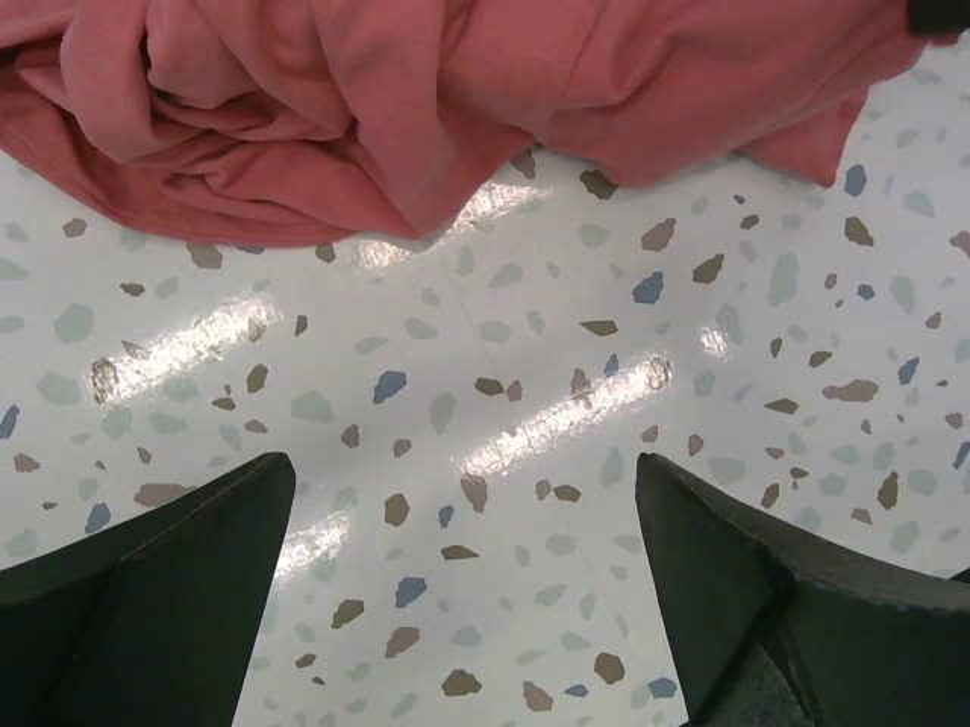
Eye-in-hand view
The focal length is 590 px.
how far the cloth at <267, 121> from gripper fingers
A rough figure will do. Tell me briefly.
My estimate: 172 mm.
